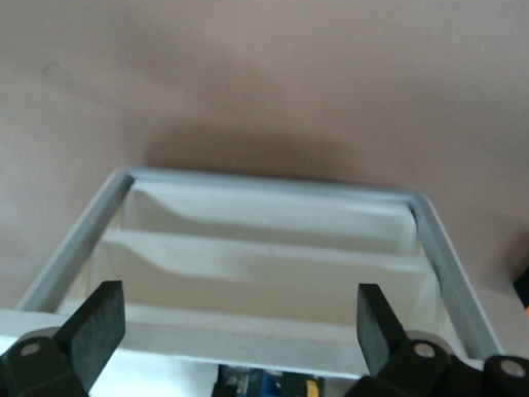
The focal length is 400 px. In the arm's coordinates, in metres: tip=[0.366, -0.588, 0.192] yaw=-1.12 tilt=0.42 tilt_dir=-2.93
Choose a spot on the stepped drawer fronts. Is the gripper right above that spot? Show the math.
Stepped drawer fronts: pixel (263, 258)
Spot straight below the gripper: (277, 116)
Gap right in the image ≈ -0.003 m
Gap up in the image ≈ -0.076 m
Image right, in the arm's axes = (cos(yaw), sin(yaw)) = (cos(-1.12), sin(-1.12)) = (0.436, -0.900)
Image up, in the arm's axes = (-sin(yaw), cos(yaw)) = (0.900, 0.436)
Move = gap right × image right + gap up × image up = -0.003 × (0.436, -0.900) + (-0.076) × (0.900, 0.436) = (-0.070, -0.030) m
Goal = tip + move = (0.366, -0.588) + (-0.070, -0.030) = (0.296, -0.618) m
Distance to move = √((-0.070)² + (-0.030)²) = 0.076 m
Lined up (within 0.02 m)? 0.076 ≥ 0.02, so no
